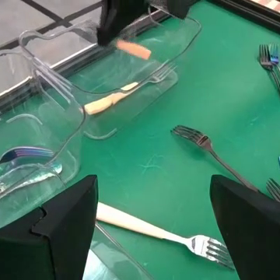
depth from camera for the spot at pixel (x=54, y=17)
Options: 204.5 centimetres | 107.6 centimetres
204.5 centimetres
Need depth of the spot at pixel (x=201, y=78) from the camera.
Options: 26.4 centimetres | 95.3 centimetres | 50.2 centimetres
50.2 centimetres
Which is farther out, the spot at pixel (x=162, y=24) or the spot at pixel (x=179, y=208)?
Options: the spot at pixel (x=179, y=208) | the spot at pixel (x=162, y=24)
the spot at pixel (x=162, y=24)
